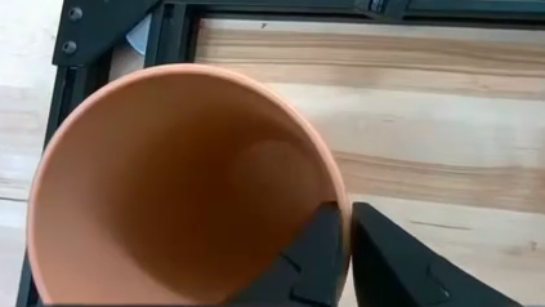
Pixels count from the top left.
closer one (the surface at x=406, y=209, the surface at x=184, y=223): The surface at x=184, y=223
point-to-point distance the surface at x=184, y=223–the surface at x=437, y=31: 0.161m
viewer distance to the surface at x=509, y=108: 0.201m
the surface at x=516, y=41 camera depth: 0.203m
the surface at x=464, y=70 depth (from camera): 0.209m
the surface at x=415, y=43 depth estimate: 0.217m
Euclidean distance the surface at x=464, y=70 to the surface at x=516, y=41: 0.030m
